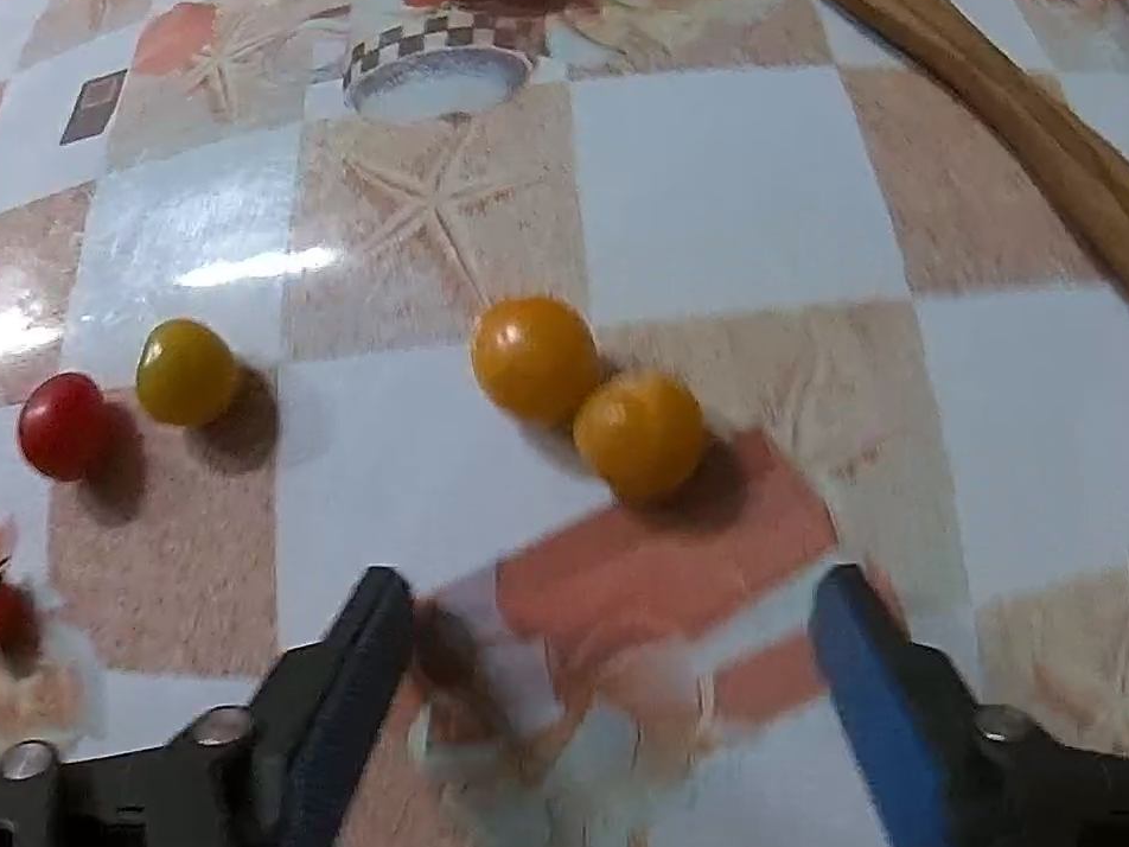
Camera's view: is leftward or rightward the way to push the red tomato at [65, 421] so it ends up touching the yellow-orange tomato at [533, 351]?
rightward

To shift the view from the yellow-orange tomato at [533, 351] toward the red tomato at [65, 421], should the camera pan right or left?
left

